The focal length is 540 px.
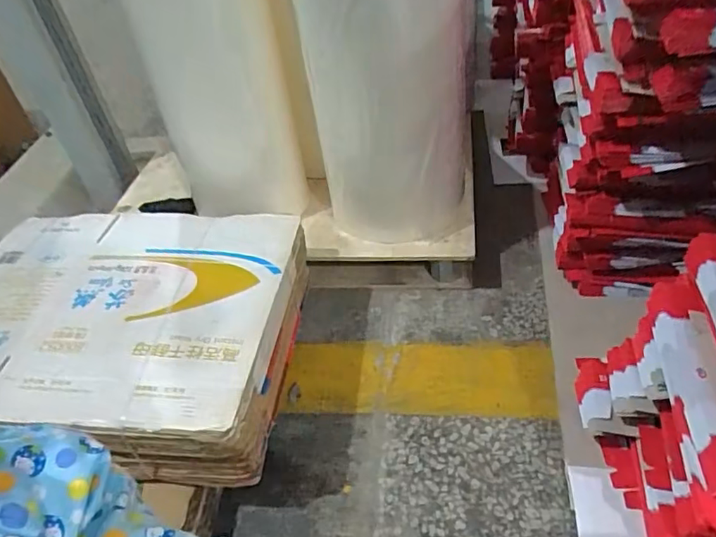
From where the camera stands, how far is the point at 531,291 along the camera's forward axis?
1032mm

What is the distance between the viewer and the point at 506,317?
0.996 metres

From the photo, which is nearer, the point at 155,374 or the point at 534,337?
the point at 155,374

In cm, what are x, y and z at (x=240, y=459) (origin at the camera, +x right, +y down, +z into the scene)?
(-14.8, 24.4, 69.3)

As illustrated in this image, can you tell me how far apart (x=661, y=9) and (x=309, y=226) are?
0.674m

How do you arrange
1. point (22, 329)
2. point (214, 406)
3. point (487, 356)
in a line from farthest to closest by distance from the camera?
point (487, 356) → point (22, 329) → point (214, 406)

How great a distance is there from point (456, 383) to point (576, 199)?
376mm

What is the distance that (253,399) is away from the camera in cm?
71.7

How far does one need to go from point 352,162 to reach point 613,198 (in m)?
0.484

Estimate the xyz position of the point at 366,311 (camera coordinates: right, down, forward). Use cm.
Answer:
(1.7, 8.1, 101.9)

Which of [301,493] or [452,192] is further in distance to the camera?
[452,192]

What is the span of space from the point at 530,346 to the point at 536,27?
24.74 inches

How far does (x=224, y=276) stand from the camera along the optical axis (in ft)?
2.730

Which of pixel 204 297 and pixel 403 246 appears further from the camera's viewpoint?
pixel 403 246

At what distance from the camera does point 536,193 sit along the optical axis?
1.200m

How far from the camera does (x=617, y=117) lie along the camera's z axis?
29.17 inches

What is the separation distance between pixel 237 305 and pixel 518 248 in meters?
0.624

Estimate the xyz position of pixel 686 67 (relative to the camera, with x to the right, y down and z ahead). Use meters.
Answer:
(0.392, -0.240, 0.637)

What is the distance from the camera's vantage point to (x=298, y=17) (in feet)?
2.884

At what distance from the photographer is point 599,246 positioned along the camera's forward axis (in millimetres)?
946

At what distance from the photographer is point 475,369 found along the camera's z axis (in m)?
0.922

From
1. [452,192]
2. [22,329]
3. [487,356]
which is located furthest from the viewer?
[452,192]

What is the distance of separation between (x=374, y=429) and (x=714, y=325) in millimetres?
507
